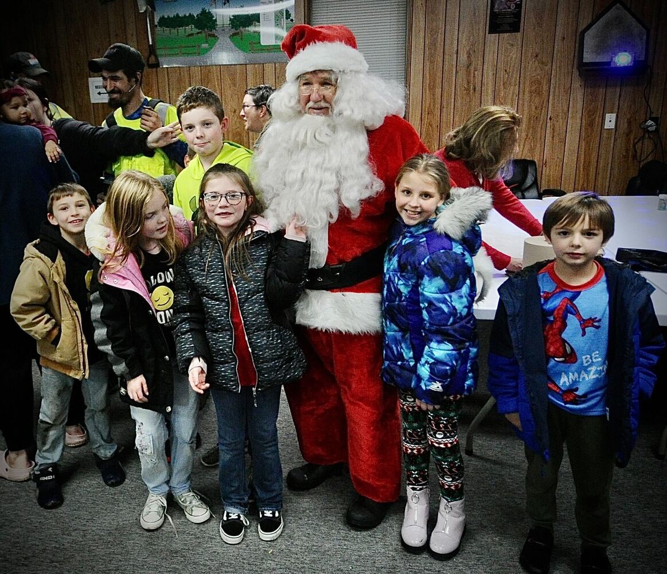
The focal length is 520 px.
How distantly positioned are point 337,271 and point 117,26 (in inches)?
185

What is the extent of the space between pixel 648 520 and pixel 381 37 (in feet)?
13.8

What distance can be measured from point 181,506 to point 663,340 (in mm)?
1552

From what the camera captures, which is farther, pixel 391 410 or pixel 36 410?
pixel 36 410

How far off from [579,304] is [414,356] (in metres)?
0.45

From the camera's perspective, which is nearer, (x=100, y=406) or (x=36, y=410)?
(x=100, y=406)

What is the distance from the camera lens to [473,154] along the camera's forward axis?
73.4 inches

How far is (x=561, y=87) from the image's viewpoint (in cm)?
443

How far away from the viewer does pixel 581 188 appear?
15.5 feet

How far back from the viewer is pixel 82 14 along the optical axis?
499 cm

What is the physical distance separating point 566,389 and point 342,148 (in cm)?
91

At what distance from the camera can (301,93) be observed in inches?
61.3

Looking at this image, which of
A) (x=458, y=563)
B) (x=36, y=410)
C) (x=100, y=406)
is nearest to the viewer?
(x=458, y=563)

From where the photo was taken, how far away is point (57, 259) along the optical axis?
1771 mm

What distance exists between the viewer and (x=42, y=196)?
204 centimetres

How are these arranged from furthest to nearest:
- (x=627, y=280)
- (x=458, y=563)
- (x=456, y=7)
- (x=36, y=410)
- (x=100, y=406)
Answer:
(x=456, y=7), (x=36, y=410), (x=100, y=406), (x=458, y=563), (x=627, y=280)

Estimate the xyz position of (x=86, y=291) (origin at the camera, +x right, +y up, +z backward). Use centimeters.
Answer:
(-87, -2, -183)

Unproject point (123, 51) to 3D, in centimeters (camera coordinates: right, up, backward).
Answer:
(-100, 112, -247)

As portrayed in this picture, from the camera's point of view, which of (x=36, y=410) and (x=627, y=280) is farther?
(x=36, y=410)

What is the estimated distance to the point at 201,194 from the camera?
149 cm

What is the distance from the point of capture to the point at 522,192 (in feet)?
14.4

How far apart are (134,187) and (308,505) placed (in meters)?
1.20

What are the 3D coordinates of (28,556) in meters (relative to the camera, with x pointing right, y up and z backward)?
(-0.95, -0.83, -1.62)
